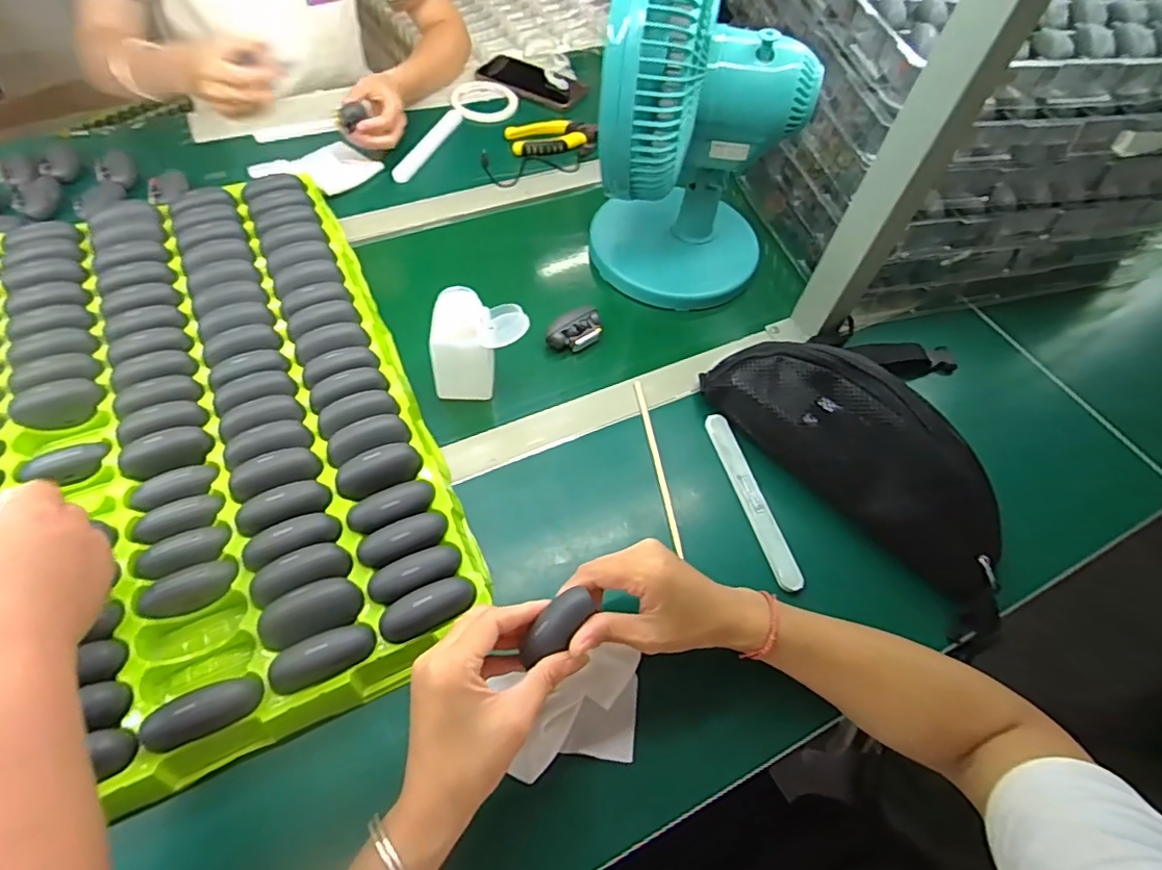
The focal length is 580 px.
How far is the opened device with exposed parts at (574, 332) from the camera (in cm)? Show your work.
Endpoints: (546, 345), (600, 317)
Actual size ≈ 6.3 cm
Size in pixels = √((600 - 546)² + (345 - 317)²) = 61 px
Depth = focal length · actual size / size in pixels = 580 · 6.3 / 61 = 59.9 cm
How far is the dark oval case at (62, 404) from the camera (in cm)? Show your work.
Endpoints: (9, 413), (103, 396)
Actual size ≈ 8.2 cm
Size in pixels = √((103 - 9)² + (413 - 396)²) = 96 px
Depth = focal length · actual size / size in pixels = 580 · 8.2 / 96 = 49.5 cm
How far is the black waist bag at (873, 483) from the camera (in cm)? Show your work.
Endpoints: (720, 361), (995, 638)
Actual size ≈ 32.8 cm
Size in pixels = √((995 - 720)² + (638 - 361)²) = 390 px
Depth = focal length · actual size / size in pixels = 580 · 32.8 / 390 = 48.8 cm
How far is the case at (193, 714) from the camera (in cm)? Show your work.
Endpoints: (138, 739), (263, 686)
Actual size ≈ 8.8 cm
Size in pixels = √((263 - 138)² + (739 - 686)²) = 136 px
Depth = focal length · actual size / size in pixels = 580 · 8.8 / 136 = 37.5 cm
